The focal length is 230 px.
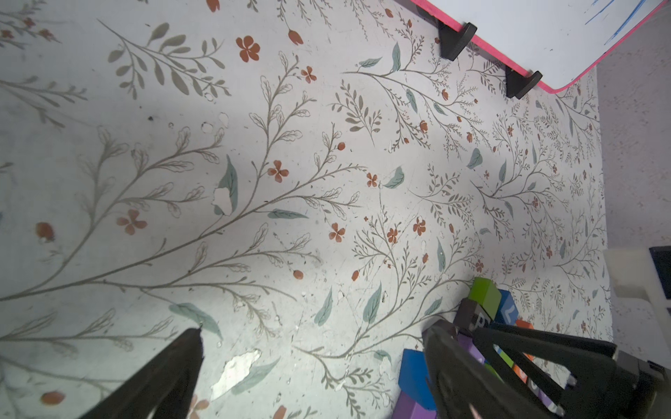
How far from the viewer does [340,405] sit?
17.5 centimetres

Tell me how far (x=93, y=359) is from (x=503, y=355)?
315mm

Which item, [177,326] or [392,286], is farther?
[392,286]

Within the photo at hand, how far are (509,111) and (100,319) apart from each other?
0.458 meters

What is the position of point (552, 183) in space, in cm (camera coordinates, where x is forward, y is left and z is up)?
(37.0, -36.2, 3.6)

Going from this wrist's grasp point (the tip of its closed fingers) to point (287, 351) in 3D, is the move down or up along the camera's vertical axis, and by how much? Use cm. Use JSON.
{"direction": "down", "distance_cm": 4.2}

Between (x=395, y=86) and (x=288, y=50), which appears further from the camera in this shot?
(x=395, y=86)

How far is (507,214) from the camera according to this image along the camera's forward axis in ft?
1.002

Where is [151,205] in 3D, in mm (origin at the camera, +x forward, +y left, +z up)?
(130, 96, 1)

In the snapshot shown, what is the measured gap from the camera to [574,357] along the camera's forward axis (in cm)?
16.5

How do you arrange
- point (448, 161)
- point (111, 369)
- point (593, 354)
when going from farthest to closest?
point (448, 161) > point (593, 354) > point (111, 369)

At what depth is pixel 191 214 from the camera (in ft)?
0.456

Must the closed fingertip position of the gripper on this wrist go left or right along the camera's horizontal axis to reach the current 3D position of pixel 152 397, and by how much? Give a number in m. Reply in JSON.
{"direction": "left", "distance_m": 0.045}

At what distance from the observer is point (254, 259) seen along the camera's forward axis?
0.154 meters

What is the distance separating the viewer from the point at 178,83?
14.0 cm

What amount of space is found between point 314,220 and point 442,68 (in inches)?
8.85

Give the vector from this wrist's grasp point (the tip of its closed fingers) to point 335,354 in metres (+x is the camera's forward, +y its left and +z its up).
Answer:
(0.081, -0.008, -0.053)

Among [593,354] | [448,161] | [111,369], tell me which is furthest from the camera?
[448,161]

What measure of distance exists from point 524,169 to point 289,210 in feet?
1.165

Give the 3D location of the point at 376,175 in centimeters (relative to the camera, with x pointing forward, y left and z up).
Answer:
(20.8, -4.6, 2.7)

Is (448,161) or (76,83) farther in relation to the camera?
(448,161)

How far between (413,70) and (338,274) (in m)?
0.206

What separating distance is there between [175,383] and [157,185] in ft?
0.325

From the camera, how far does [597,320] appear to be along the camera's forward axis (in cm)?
41.6

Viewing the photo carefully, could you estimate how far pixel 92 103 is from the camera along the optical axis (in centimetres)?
12.2

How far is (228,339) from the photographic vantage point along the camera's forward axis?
0.470 feet

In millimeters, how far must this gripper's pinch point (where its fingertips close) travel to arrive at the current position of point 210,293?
82
